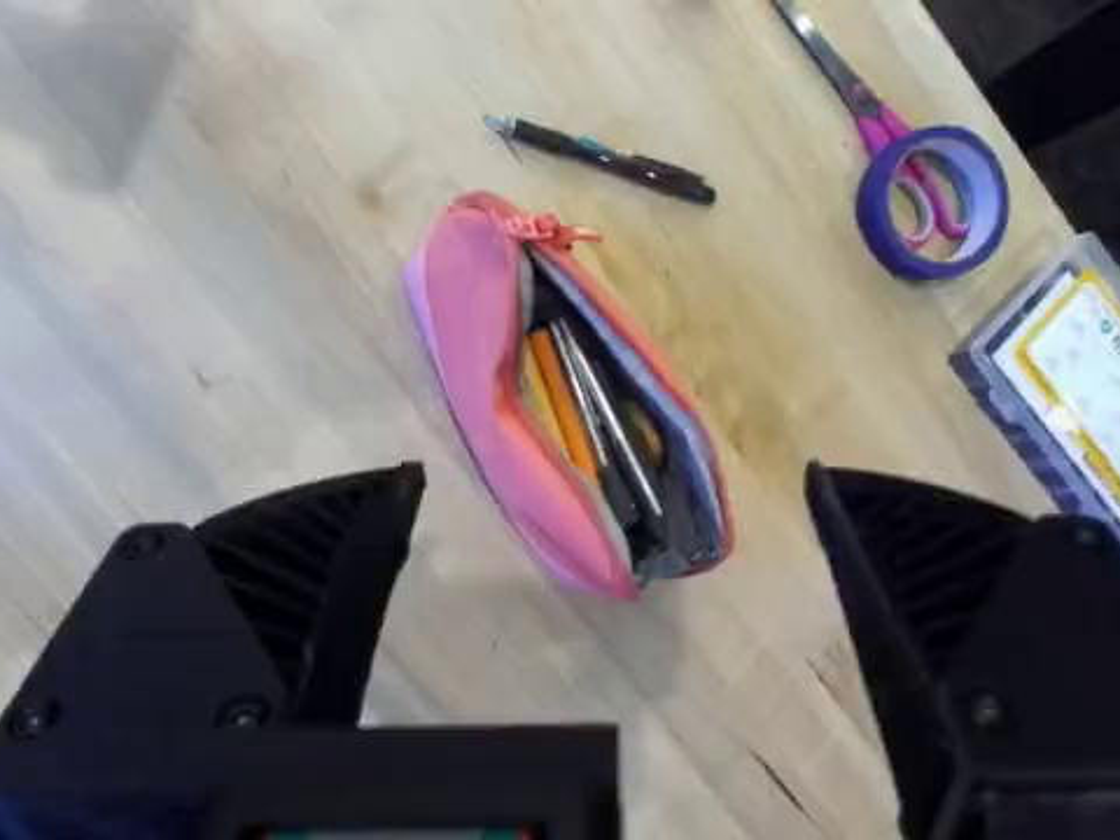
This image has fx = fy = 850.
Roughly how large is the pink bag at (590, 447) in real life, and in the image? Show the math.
Real span ≈ 22.2 cm
Endpoints: (451, 208), (666, 576)
Apparent span = √((666 − 451)² + (576 − 208)²) = 426 px
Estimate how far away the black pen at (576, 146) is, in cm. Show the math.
Real span ≈ 14.0 cm
Endpoints: (491, 117), (716, 196)
Apparent span = √((716 − 491)² + (196 − 117)²) = 238 px
Depth = focal length × real span ÷ apparent span = 850 × 14.0 ÷ 238 = 50.0 cm
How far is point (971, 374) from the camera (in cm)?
55.8
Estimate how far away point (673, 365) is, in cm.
50.6
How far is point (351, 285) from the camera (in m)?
0.46
